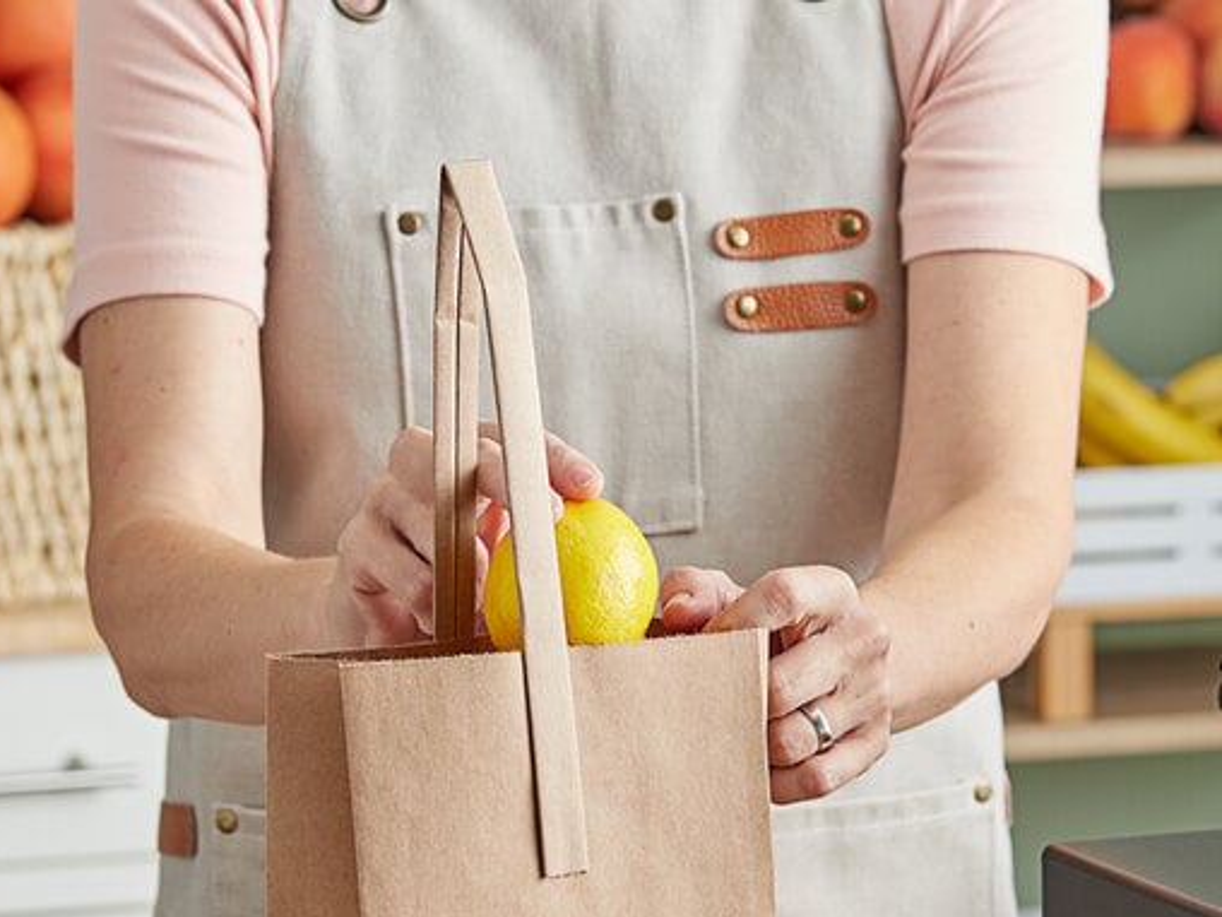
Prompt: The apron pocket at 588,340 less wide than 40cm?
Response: yes

